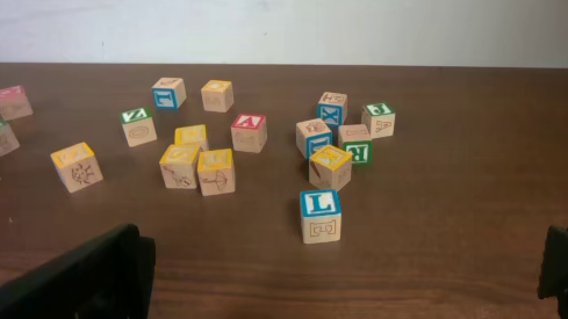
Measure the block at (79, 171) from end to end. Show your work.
True span ~ 4.0 cm
Endpoints: (69, 147), (85, 186)
Apparent span = sqrt((85 - 69)**2 + (186 - 147)**2) = 42 px
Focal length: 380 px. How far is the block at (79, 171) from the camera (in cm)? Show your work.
Depth = focal length * true span / apparent span = 380 * 4.0 / 42 = 36.2 cm
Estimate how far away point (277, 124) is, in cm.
46.8
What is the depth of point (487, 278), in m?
0.280
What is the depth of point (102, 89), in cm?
54.3
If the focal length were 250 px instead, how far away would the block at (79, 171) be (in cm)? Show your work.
Depth = focal length * true span / apparent span = 250 * 4.0 / 42 = 23.8 cm
